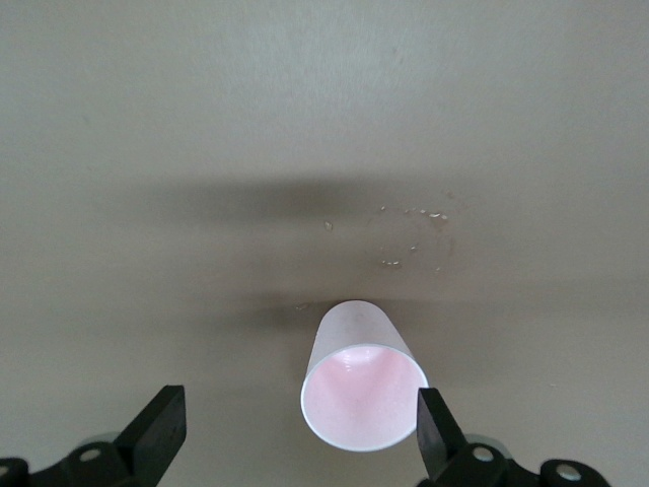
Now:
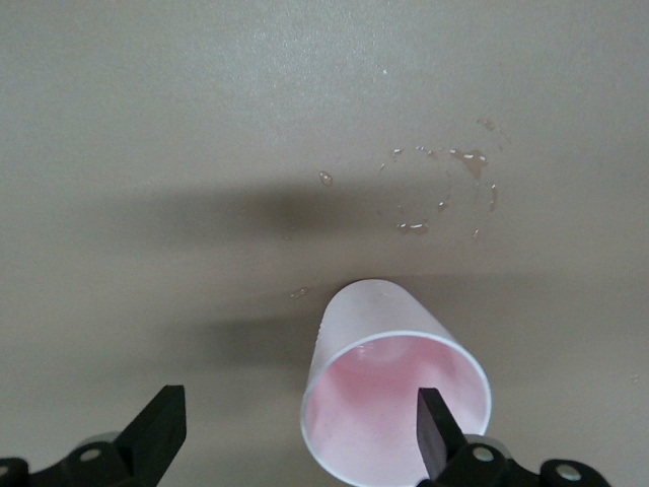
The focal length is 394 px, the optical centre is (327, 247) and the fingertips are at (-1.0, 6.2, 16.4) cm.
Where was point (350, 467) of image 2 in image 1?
[332, 434]
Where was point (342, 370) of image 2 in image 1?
[331, 366]
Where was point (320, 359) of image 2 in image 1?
[317, 358]
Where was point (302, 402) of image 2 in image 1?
[302, 387]
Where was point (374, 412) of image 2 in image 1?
[352, 397]
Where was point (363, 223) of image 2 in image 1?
[353, 258]
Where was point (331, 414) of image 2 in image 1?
[320, 396]
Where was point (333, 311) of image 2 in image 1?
[326, 324]
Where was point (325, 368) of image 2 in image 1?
[319, 364]
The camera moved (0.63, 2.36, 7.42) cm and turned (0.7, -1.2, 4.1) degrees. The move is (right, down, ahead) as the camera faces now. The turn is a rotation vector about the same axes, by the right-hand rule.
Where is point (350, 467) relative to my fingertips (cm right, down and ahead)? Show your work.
Match in image 1: (332, 434)
Lens distortion: small
Corrected for the turn = (332, 434) rotated by (-0.7, 1.2, -4.1) degrees = (354, 439)
Parallax in y = 439 - 467 = -28 px
Pixels from centre = 439 - 247 = 192 px
Depth = (focal length * move down - pixels from centre * move ahead) / parallax = (394 * 2.36 - 192 * 7.42) / (-28) = (929.84 - 1424.64) / (-28) = -494.8 / (-28) = 17.7 cm
Right of the camera = (x - centre x) * depth / focal length = (350 - 327) * 17.7 / 394 = 1.0 cm
Down from the camera = (y - centre y) * depth / focal length = (467 - 247) * 17.7 / 394 = 9.9 cm
Offset = (right, down, depth) - fingertips = (1.0, 9.9, 17.7) - (-1.0, 6.2, 16.4) = (2.0, 3.7, 1.3) cm
Between the fingers? no
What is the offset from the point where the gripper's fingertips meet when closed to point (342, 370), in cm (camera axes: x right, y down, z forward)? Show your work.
Match in image 1: (331, 366)
Lens distortion: small
Corrected for the turn = (331, 366) rotated by (-0.7, 1.2, -4.1) degrees = (348, 370)
Parallax in x = 348 - 342 = 6 px, too small to triangulate
Depth: about 22.8 cm
Right of the camera = (x - centre x) * depth / focal length = (342 - 327) * 22.8 / 394 = 0.9 cm
Down from the camera = (y - centre y) * depth / focal length = (370 - 247) * 22.8 / 394 = 7.1 cm
Offset = (right, down, depth) - fingertips = (0.9, 7.1, 22.8) - (-1.0, 6.2, 16.4) = (1.9, 0.9, 6.4) cm
Between the fingers? no
